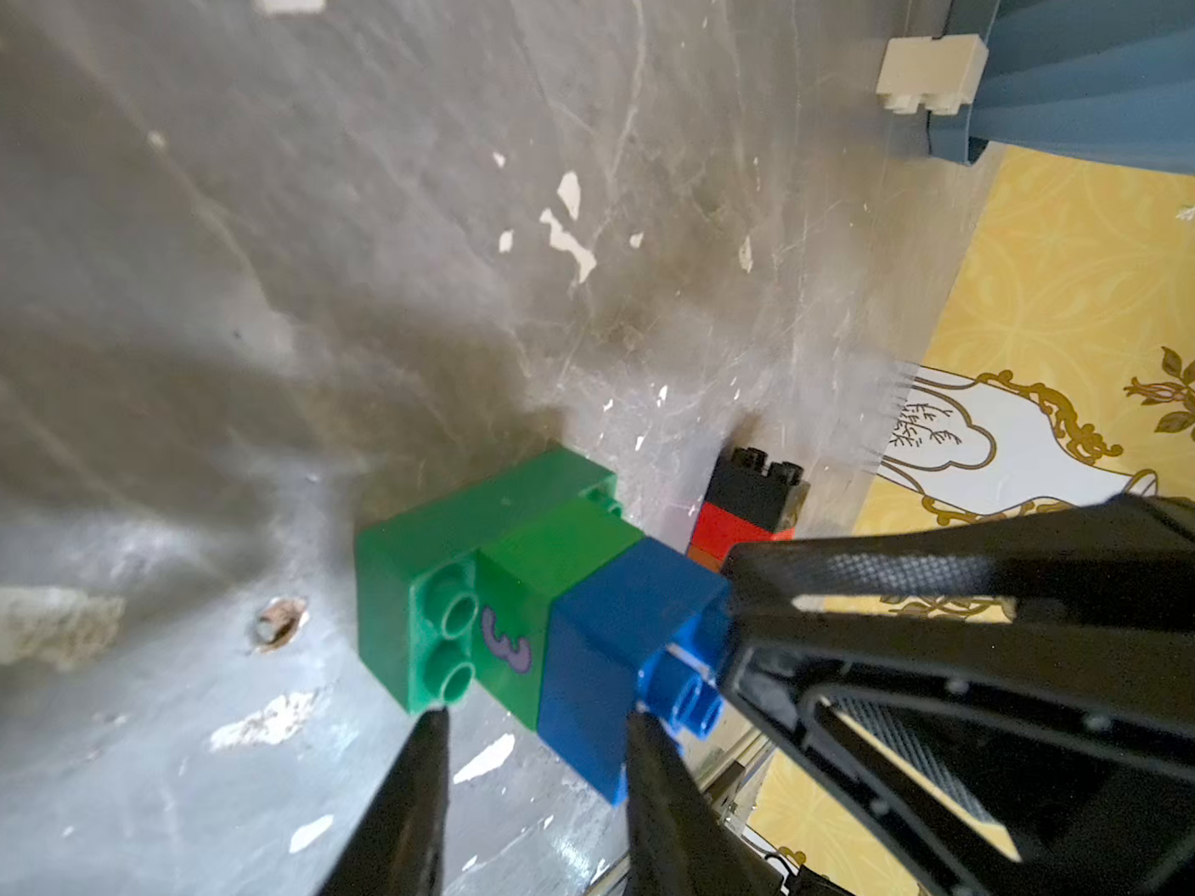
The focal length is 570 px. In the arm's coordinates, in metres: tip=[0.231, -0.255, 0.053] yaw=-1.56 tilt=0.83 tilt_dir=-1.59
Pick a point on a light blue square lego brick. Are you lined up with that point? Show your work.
Light blue square lego brick: at (651, 605)
Spot straight below the gripper: (419, 645)
Offset right in the picture: about 0.032 m
Offset up in the picture: about 0.008 m
Picture right, in the arm's axes = (cos(yaw), sin(yaw)) = (cos(-1.56), sin(-1.56)) = (0.011, -1.000)
Picture up, in the arm's axes = (-sin(yaw), cos(yaw)) = (1.000, 0.011)
Move = offset right * picture right + offset up * picture up = 0.032 * (0.011, -1.000) + 0.008 * (1.000, 0.011) = (0.008, -0.032) m
New position = tip + move = (0.231, -0.255) + (0.008, -0.032) = (0.239, -0.287) m
Distance to move = sqrt(0.008^2 + (-0.032)^2) = 0.033 m
Lined up (within 0.02 m)? 0.033 >= 0.02, so no
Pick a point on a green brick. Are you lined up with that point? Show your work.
Green brick: at (543, 559)
Spot straight below the gripper: (419, 645)
Offset right in the picture: about 0.025 m
Offset up in the picture: about 0.011 m
Picture right, in the arm's axes = (cos(yaw), sin(yaw)) = (cos(-1.56), sin(-1.56)) = (0.011, -1.000)
Picture up, in the arm's axes = (-sin(yaw), cos(yaw)) = (1.000, 0.011)
Move = offset right * picture right + offset up * picture up = 0.025 * (0.011, -1.000) + 0.011 * (1.000, 0.011) = (0.011, -0.025) m
New position = tip + move = (0.231, -0.255) + (0.011, -0.025) = (0.242, -0.280) m
Distance to move = sqrt(0.011^2 + (-0.025)^2) = 0.027 m
Lined up (within 0.02 m)? 0.027 >= 0.02, so no
